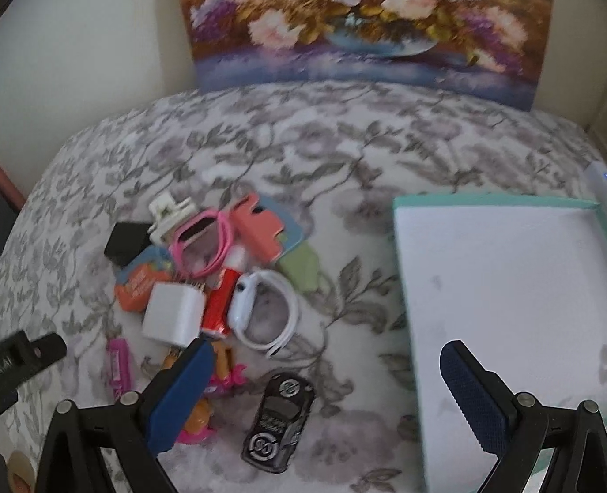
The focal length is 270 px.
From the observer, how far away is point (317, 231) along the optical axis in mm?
234

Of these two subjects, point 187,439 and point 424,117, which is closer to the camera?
point 187,439

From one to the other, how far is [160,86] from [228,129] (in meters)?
0.323

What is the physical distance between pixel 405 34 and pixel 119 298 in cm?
48.5

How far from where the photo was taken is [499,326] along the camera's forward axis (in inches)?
6.56

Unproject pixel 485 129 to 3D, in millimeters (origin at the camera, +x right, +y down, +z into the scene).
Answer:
(246, -166, 287)

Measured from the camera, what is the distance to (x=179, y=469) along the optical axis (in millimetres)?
143

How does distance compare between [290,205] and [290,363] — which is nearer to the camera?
[290,363]

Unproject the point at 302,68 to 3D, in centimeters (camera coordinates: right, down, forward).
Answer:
(-0.7, -28.6, 36.8)

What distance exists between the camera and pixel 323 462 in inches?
5.57

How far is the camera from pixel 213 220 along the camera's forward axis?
233 millimetres

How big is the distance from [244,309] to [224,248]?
0.203 feet

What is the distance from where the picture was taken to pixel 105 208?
0.301 m

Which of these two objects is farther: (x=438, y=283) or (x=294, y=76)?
(x=294, y=76)

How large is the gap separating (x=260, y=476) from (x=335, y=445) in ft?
0.199

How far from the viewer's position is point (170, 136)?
1.174ft

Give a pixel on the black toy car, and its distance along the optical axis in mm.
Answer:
[278, 425], 137 mm

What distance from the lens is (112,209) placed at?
29.6 centimetres
